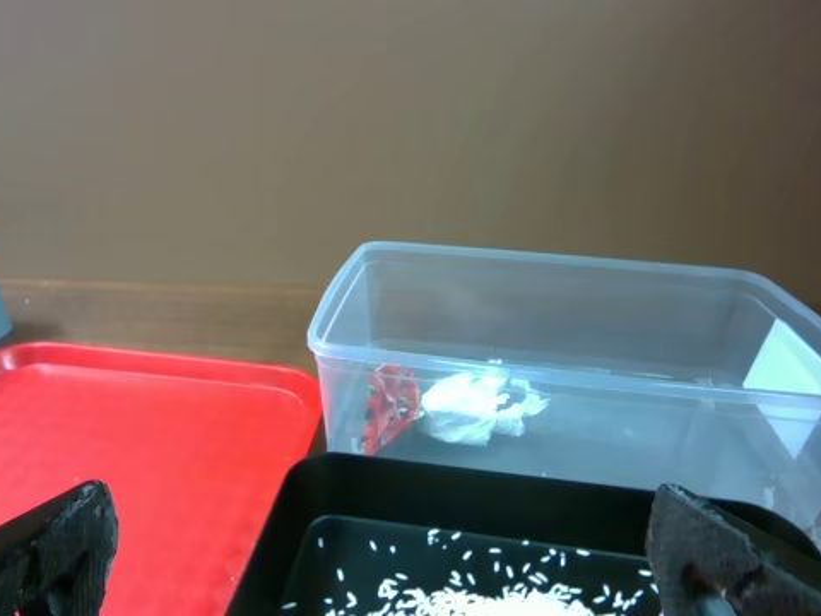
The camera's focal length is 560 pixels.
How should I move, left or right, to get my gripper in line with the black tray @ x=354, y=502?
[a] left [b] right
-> [a]
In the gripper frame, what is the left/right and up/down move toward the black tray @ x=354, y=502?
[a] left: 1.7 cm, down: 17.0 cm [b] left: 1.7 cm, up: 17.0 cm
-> [a]
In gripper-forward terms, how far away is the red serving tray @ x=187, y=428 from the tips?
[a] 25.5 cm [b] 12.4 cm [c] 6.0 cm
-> [a]
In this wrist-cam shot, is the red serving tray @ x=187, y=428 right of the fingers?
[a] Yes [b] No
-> [b]
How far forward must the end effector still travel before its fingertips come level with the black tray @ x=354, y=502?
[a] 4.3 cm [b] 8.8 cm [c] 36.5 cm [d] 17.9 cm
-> [d]
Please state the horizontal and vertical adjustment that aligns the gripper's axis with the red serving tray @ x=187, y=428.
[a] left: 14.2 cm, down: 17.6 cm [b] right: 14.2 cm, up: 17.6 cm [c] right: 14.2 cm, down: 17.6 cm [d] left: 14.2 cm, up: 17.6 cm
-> [a]
